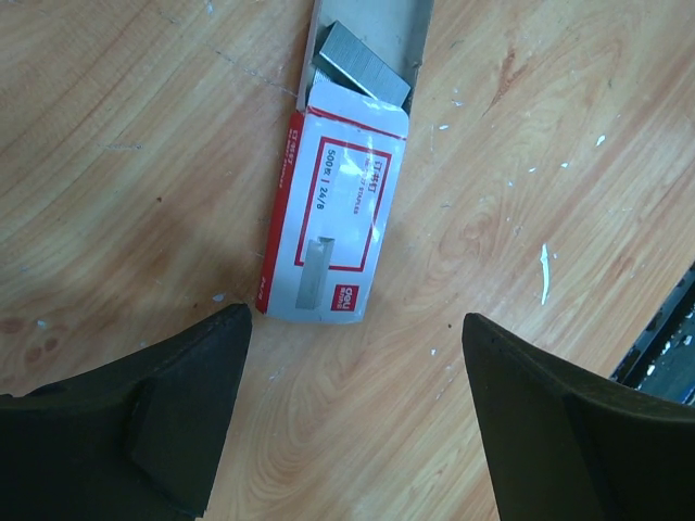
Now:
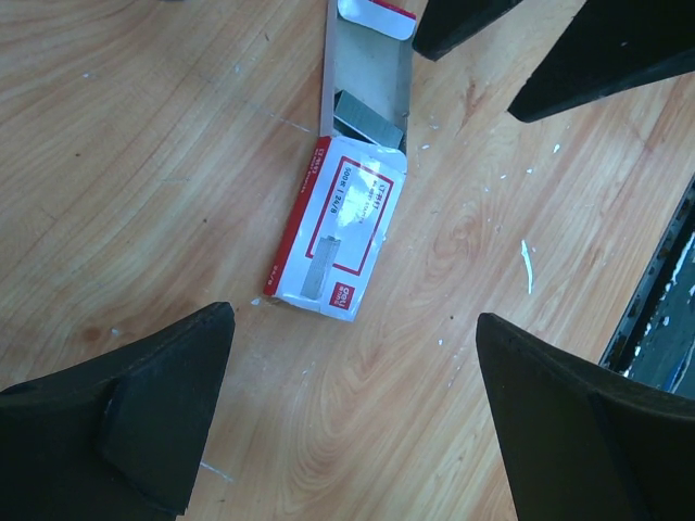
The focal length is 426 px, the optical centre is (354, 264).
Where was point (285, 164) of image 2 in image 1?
[265, 136]
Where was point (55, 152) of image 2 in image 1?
out of view
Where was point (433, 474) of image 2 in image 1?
[408, 487]
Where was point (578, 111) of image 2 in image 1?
[634, 97]
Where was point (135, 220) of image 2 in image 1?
[68, 194]
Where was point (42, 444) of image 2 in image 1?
on the gripper
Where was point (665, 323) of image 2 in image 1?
[686, 343]
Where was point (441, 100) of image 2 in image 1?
[470, 70]
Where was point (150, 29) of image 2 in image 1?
out of view
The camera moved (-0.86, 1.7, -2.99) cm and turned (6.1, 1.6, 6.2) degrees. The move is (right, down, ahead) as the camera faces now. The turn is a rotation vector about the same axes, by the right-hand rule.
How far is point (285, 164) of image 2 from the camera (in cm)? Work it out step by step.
Same point in image 1: (265, 136)
Lens distortion: small
With the camera's turn undone = (265, 136) rotated by (-6.1, -1.6, -6.2) degrees = (244, 194)
Disparity in x = 244 − 285 = -41 px
Pixels from centre = 244 − 354 = -110 px
Depth = (focal length × move right − pixels from centre × move ahead) ÷ disparity = (426 × (-0.86) − (-110) × (-2.99)) ÷ (-41) = (-366.36 − 328.9) ÷ (-41) = -695.26 ÷ (-41) = 17.0 cm
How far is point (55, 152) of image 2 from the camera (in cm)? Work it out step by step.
Same point in image 1: out of view, so can't triangulate
Depth by eye ≈ 13.4 cm
